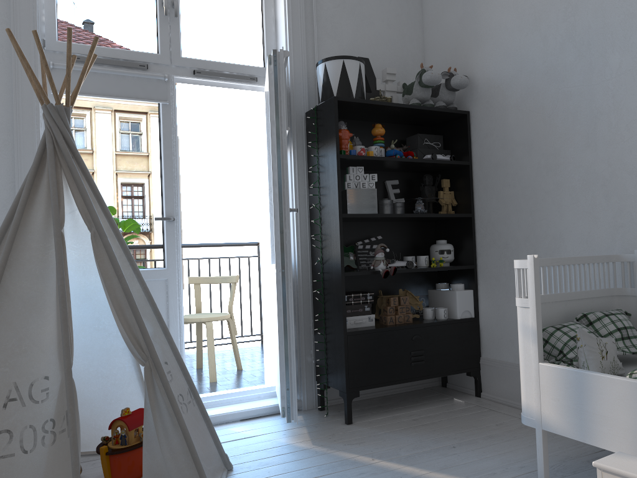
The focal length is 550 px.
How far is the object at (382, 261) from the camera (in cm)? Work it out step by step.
Endpoints: (379, 243), (392, 275)
True span ≈ 18.1 cm
Span in pixels = √((392 - 379)² + (275 - 243)²) = 35 px
Depth = focal length · true span / span in pixels = 550 · 18.1 / 35 = 284.4 cm
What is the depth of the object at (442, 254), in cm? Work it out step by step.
Endpoints: (441, 239), (442, 266)
True span ≈ 15.9 cm
Span in pixels = √((442 - 441)² + (266 - 239)²) = 27 px
Depth = focal length · true span / span in pixels = 550 · 15.9 / 27 = 323.9 cm
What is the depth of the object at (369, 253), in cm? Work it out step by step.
Endpoints: (355, 251), (389, 251)
True span ≈ 19.7 cm
Span in pixels = 389 - 355 = 34 px
Depth = focal length · true span / span in pixels = 550 · 19.7 / 34 = 318.7 cm
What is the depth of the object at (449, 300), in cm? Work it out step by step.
Endpoints: (428, 301), (473, 301)
True span ≈ 26.9 cm
Span in pixels = 473 - 428 = 45 px
Depth = focal length · true span / span in pixels = 550 · 26.9 / 45 = 328.8 cm
